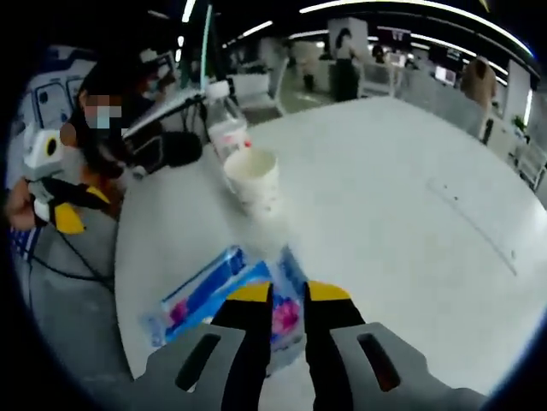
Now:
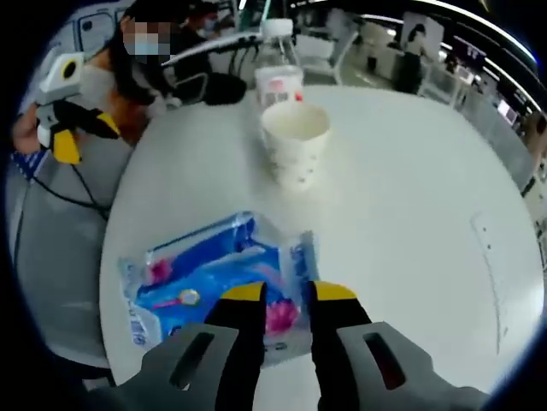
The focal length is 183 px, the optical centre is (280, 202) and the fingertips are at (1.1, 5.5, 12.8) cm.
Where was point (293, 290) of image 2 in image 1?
[289, 293]
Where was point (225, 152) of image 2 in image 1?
[200, 205]
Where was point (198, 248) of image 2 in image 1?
[204, 284]
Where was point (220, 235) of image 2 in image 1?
[218, 269]
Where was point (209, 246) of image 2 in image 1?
[212, 279]
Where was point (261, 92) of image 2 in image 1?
[217, 147]
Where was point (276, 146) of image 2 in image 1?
[241, 188]
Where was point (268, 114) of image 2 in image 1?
[228, 164]
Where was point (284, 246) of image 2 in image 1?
[270, 261]
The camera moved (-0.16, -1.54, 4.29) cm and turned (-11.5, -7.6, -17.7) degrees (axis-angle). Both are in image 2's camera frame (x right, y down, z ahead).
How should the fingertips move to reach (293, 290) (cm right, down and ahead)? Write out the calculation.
Match in image 1: (289, 293)
Lens distortion: small
Corrected for the turn = (289, 293) rotated by (11.5, 7.6, 17.7) degrees = (291, 254)
Shift in y = 254 - 290 = -36 px
Pixels from centre = 254 - 202 = 52 px
Depth = (focal length * move down - pixels from centre * move ahead) / shift = (183 * (-1.54) - 52 * 4.29) / (-36) = (-281.82 - 223.08) / (-36) = -504.9 / (-36) = 14.0 cm
Right of the camera ~ 1.1 cm
Down from the camera ~ 7.3 cm
From the fingertips = (right, down, depth) - fingertips = (1.1, 7.3, 14.0) - (1.1, 5.5, 12.8) = (0.0, 1.8, 1.2) cm
Between the fingers? no
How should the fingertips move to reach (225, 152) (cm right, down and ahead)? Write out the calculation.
Match in image 1: (200, 205)
Lens distortion: too large to triangulate
Estimated depth ~ 25.1 cm
Right of the camera ~ -8.0 cm
Down from the camera ~ -7.2 cm
From the fingertips = (right, down, depth) - fingertips = (-8.0, -7.2, 25.1) - (1.1, 5.5, 12.8) = (-9.1, -12.7, 12.3) cm
Between the fingers? no
